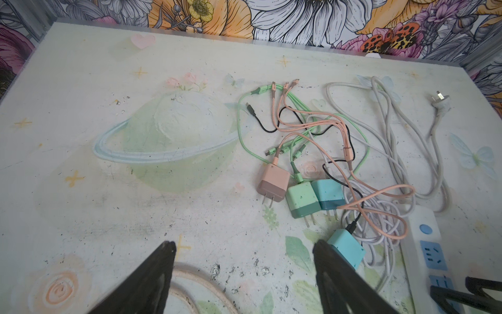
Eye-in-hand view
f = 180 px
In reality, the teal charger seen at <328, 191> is five centimetres wide.
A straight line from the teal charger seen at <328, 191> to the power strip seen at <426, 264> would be sixteen centimetres long.
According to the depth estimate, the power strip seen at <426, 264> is twenty-six centimetres from the camera.
